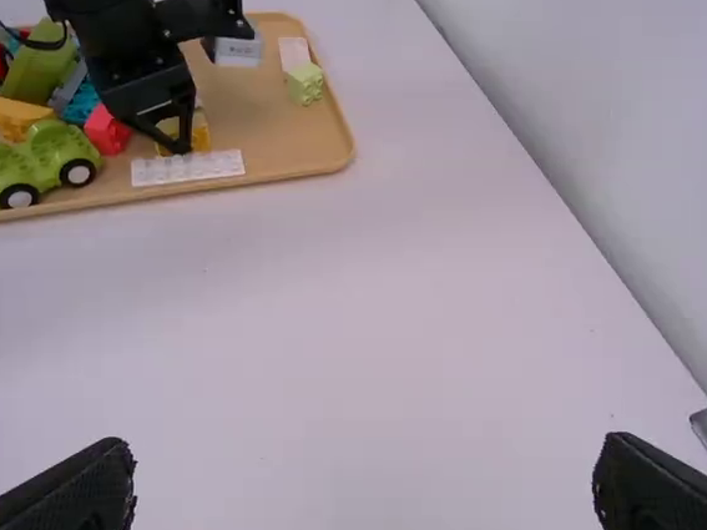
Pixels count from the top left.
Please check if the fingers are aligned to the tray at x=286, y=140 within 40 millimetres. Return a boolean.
false

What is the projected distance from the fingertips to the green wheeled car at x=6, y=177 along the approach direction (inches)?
12.2 inches

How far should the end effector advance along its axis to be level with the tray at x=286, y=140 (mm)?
423 millimetres

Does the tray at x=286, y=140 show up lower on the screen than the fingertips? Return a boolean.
false

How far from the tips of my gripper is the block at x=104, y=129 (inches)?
16.8 inches

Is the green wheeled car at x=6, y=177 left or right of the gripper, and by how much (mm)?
left 286 millimetres

